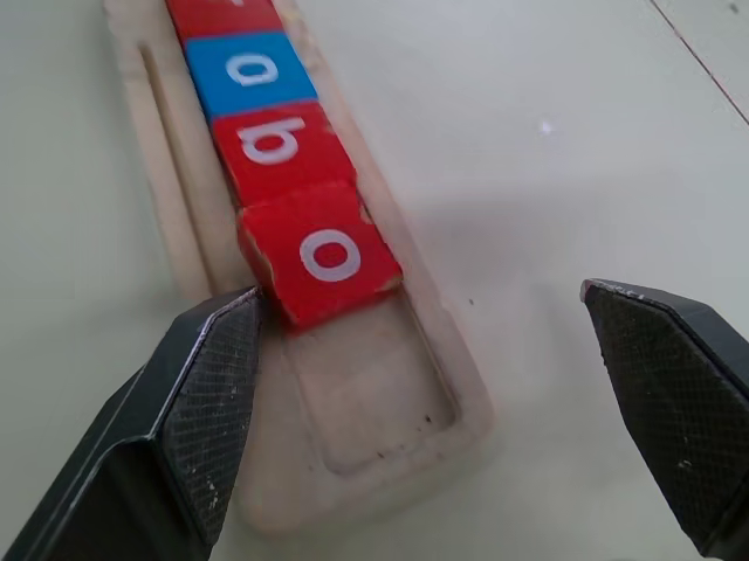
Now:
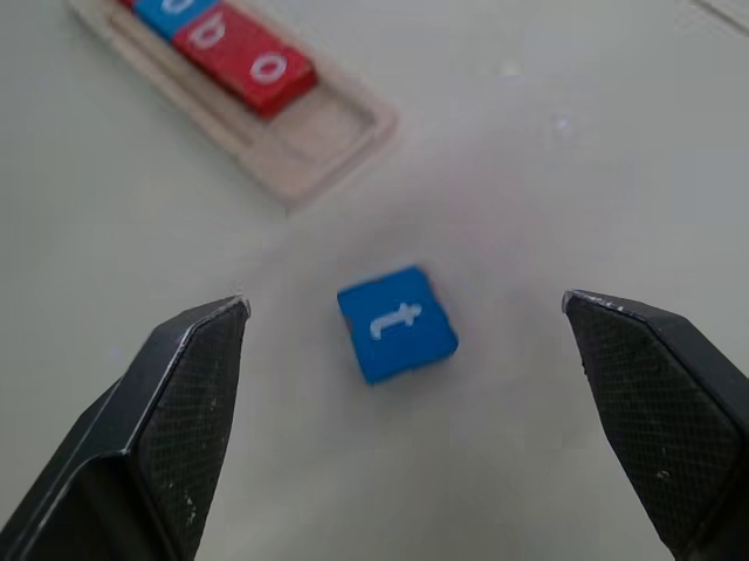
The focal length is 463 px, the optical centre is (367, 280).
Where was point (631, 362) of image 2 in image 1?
on the gripper
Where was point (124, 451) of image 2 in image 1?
on the gripper
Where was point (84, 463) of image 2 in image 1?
on the gripper
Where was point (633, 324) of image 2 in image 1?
on the gripper
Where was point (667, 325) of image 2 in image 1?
on the gripper
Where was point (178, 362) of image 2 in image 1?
on the gripper
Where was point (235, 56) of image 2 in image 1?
[292, 199]
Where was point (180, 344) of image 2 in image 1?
on the gripper
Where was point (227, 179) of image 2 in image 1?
hidden
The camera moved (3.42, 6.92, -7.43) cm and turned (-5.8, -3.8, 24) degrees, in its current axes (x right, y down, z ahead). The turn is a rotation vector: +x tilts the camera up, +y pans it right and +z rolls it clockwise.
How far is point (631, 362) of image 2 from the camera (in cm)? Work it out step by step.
In image 1: it moves with the camera, so can't triangulate
Depth ≈ 7.7 cm
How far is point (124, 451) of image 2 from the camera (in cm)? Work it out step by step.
In image 1: it moves with the camera, so can't triangulate
Depth ≈ 5.5 cm
